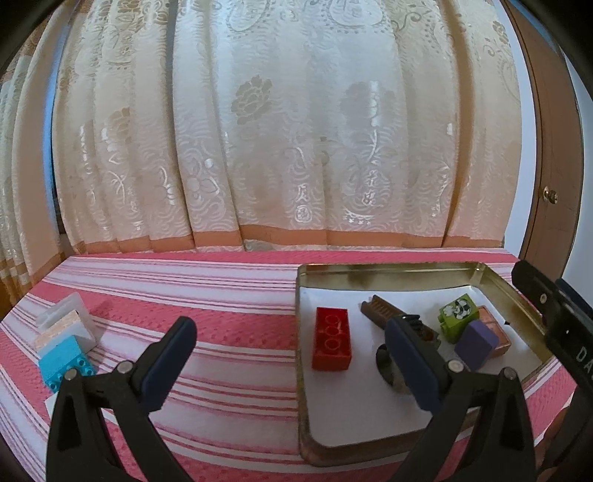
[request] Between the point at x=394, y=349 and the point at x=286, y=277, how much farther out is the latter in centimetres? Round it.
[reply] 24 cm
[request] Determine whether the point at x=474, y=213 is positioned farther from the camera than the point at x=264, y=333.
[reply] yes
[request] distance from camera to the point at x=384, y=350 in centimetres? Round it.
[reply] 17 cm
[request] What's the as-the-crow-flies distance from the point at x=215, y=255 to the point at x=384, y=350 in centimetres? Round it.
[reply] 32 cm
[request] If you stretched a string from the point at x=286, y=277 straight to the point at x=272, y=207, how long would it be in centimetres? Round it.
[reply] 13 cm
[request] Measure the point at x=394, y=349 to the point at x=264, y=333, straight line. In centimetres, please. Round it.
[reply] 16 cm
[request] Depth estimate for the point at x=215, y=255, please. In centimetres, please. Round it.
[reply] 39 cm
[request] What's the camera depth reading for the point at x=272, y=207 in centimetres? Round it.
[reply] 38 cm
